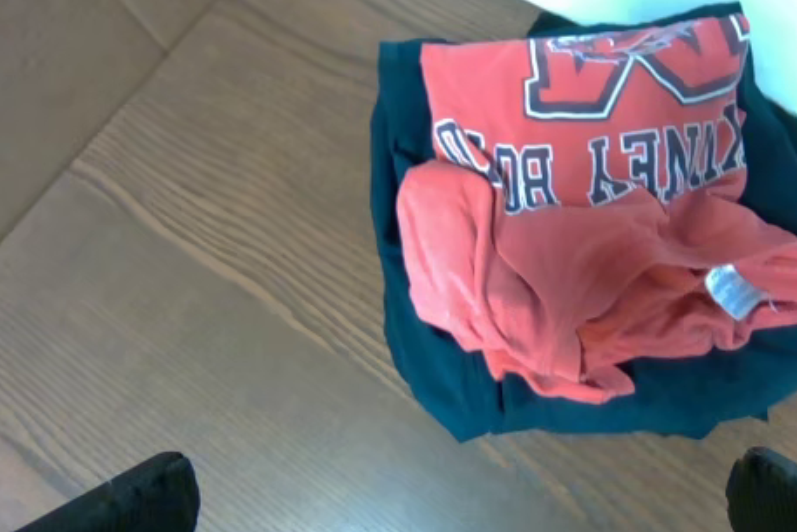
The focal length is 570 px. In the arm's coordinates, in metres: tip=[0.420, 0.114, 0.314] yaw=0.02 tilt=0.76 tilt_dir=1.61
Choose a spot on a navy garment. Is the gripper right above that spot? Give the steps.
Navy garment: pixel (710, 389)
Going straight down, the gripper lands at: (472, 464)
Gap right in the image ≈ 0.136 m
Gap up in the image ≈ 0.042 m
Image right, in the arm's axes = (cos(yaw), sin(yaw)) = (cos(0.02), sin(0.02)) = (1.000, 0.020)
Image up, in the arm's axes = (-sin(yaw), cos(yaw)) = (-0.020, 1.000)
Move = gap right × image right + gap up × image up = 0.136 × (1.000, 0.020) + 0.042 × (-0.020, 1.000) = (0.135, 0.045) m
New position = tip + move = (0.420, 0.114) + (0.135, 0.045) = (0.555, 0.159) m
Distance to move = √(0.135² + 0.045²) = 0.142 m
Lined up (within 0.02 m)? 0.142 ≥ 0.02, so no
